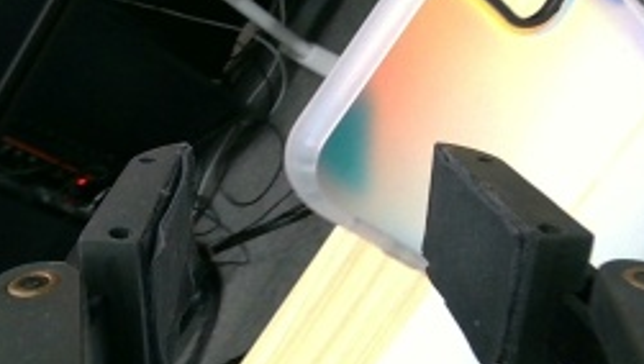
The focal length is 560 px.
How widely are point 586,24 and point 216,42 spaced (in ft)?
5.549

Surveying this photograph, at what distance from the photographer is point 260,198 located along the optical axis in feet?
4.925

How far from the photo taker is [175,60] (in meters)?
1.393

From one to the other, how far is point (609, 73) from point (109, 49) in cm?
139.2

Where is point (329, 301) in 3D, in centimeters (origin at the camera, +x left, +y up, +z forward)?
(-0.4, -6.6, 31.0)

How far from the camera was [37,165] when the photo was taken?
1.532 meters

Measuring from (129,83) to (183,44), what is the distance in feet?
0.994

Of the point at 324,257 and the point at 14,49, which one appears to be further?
the point at 14,49

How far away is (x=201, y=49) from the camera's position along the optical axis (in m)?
1.739

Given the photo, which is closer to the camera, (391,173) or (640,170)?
(391,173)

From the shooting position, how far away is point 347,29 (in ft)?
5.012

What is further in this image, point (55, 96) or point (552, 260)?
point (55, 96)

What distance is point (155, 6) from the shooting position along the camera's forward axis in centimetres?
152.2

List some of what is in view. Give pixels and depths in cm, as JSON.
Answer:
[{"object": "frosted translucent plastic phone case", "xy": [552, 101], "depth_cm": 13.5}]

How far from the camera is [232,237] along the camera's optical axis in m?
1.486

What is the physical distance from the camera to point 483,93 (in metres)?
0.126

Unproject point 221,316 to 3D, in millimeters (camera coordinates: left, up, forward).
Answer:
(258, -346, 1408)

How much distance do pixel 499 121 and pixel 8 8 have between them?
4.520 feet
